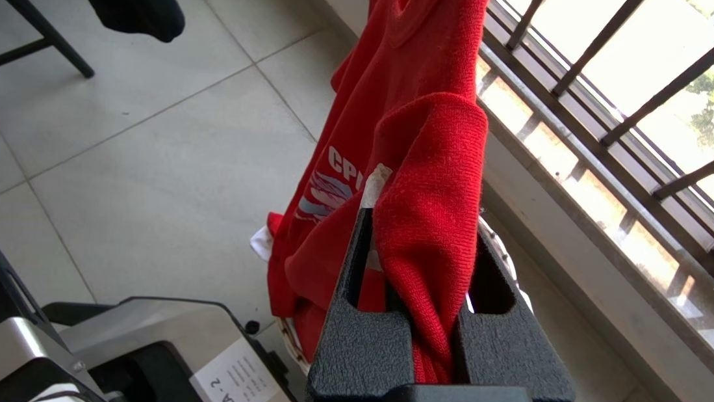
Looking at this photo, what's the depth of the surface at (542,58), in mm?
Approximately 774 mm.
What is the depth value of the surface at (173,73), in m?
Approximately 1.101 m.
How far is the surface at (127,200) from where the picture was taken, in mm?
Approximately 974 mm.
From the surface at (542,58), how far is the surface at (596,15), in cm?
Approximately 12.4 cm.
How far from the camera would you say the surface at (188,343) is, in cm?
Approximately 64.7 cm.
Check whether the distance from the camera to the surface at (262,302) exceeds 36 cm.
Yes.
